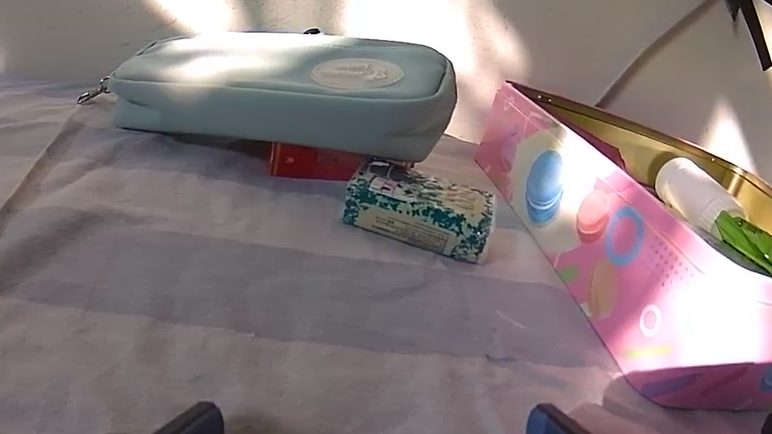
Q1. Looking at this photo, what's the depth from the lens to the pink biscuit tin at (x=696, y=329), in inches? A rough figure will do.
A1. About 8 in

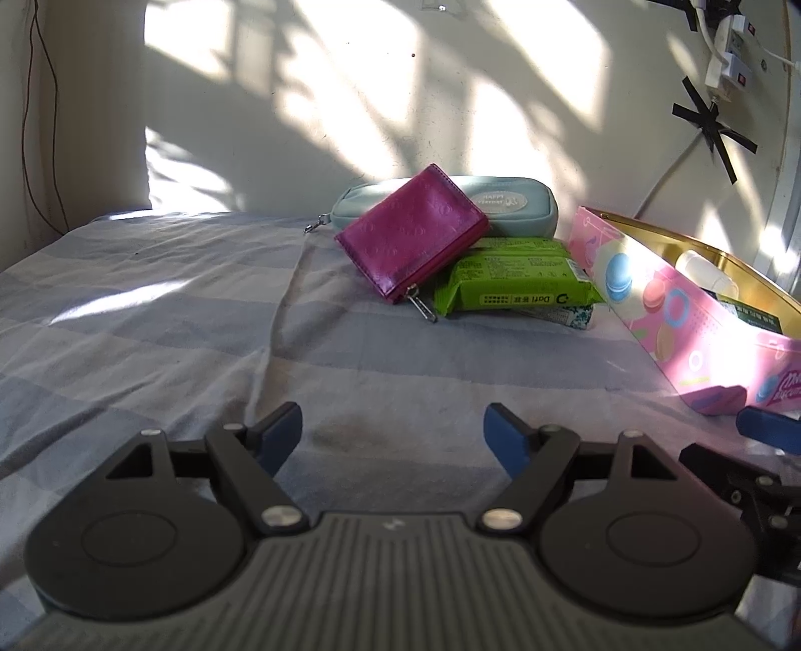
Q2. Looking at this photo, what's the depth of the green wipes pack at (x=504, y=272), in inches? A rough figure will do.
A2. About 10 in

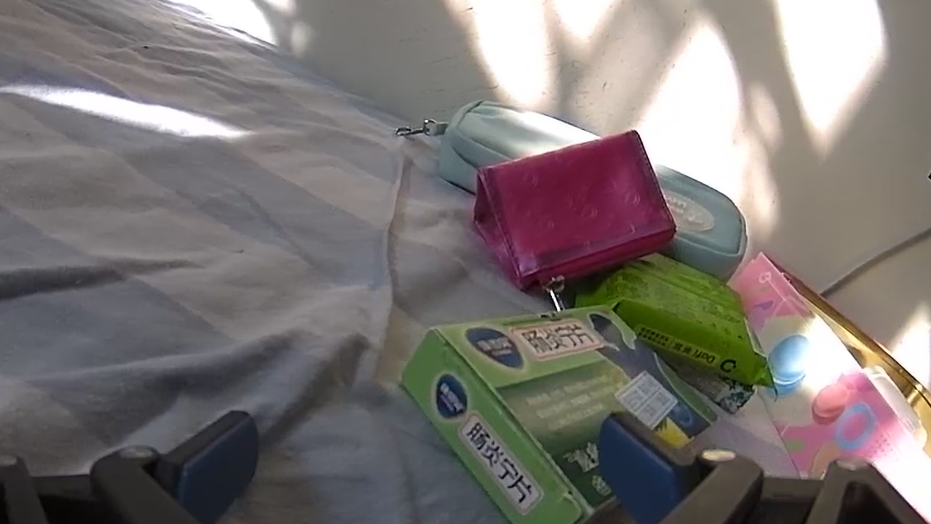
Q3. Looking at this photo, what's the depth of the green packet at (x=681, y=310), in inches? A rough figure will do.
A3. About 12 in

